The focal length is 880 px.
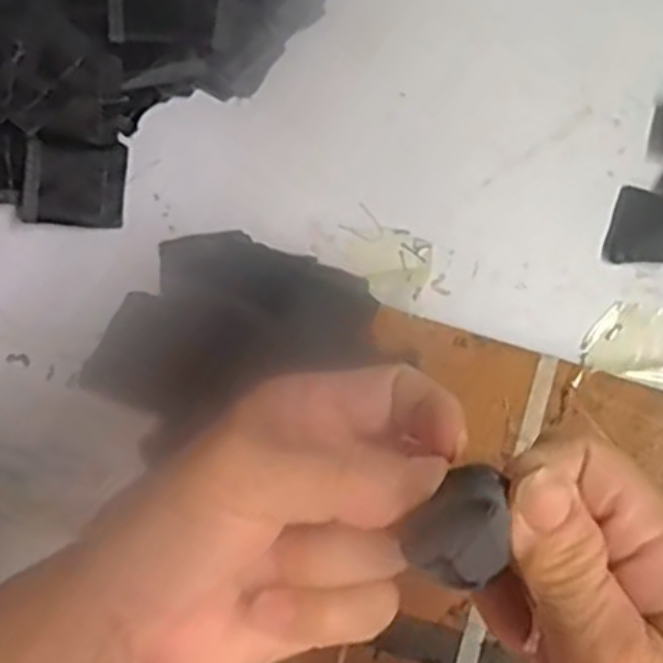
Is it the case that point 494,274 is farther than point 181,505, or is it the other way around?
point 494,274

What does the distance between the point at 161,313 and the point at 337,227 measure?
0.334 ft

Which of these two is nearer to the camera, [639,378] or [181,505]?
[181,505]

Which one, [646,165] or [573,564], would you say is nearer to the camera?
[573,564]

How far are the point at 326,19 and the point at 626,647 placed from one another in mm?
386

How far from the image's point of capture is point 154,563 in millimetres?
231

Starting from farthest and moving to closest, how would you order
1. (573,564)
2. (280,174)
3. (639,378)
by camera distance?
(280,174)
(639,378)
(573,564)

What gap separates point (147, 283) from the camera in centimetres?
47.6

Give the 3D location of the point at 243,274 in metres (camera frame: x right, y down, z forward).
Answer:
(-0.045, -0.030, 0.468)

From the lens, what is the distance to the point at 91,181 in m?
0.47

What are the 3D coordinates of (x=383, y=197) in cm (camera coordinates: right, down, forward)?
(2.8, -7.3, 46.9)

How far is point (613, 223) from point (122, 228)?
0.26 m

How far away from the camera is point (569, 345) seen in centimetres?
44.6

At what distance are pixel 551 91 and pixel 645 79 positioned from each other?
0.05m

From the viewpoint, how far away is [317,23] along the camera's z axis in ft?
1.60

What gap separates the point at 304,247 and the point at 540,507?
0.27 metres

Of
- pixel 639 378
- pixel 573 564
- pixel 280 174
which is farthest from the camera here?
pixel 280 174

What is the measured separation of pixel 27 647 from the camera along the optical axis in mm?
247

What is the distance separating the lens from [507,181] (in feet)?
1.53

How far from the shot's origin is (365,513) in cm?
22.7

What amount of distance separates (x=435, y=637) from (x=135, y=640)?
210mm

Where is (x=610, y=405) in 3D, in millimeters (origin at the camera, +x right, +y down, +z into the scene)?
(138, 37, 425)

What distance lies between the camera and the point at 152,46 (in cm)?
45.1
